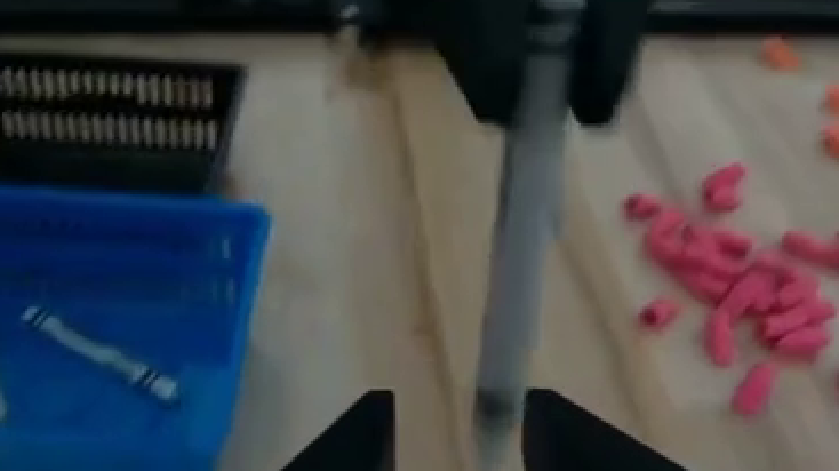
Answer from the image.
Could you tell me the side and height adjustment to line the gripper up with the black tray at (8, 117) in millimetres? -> It needs 217 millimetres left and 3 millimetres up.
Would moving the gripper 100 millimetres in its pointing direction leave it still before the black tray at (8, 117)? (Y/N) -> Y
